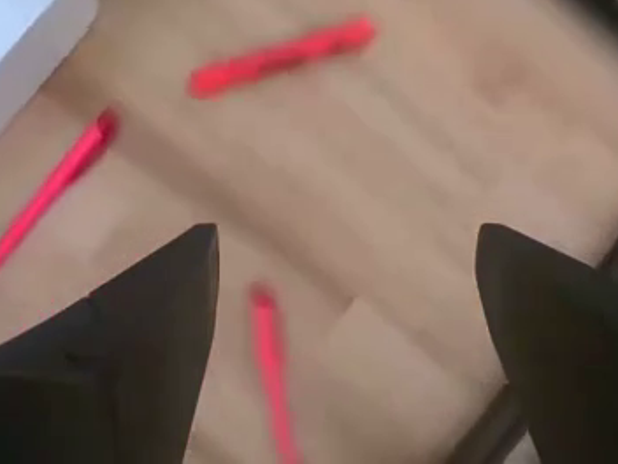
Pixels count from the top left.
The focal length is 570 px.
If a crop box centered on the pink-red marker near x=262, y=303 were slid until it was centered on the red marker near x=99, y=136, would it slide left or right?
left
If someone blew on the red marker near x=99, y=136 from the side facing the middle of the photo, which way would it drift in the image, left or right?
left
